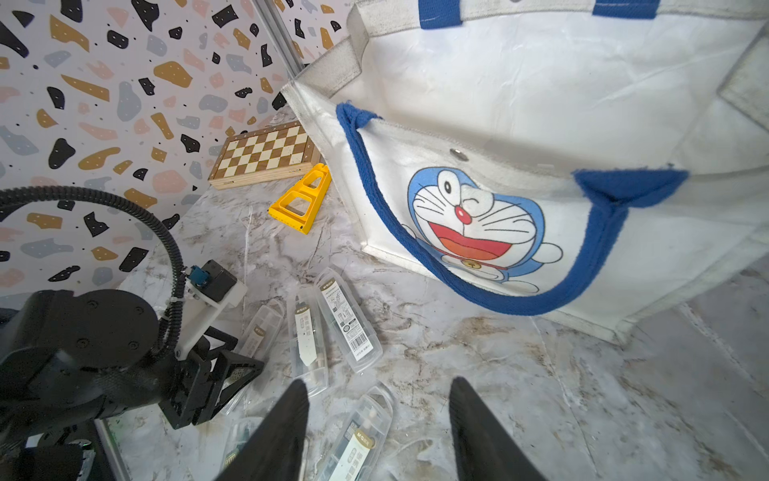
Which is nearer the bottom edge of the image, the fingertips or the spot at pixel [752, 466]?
The spot at pixel [752, 466]

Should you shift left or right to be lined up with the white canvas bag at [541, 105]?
Right

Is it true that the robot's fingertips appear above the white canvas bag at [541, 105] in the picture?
No

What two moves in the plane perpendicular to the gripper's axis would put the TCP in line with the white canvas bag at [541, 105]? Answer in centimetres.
16.5 centimetres right, 7.9 centimetres up

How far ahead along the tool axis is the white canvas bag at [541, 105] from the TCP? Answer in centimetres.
24.4 centimetres

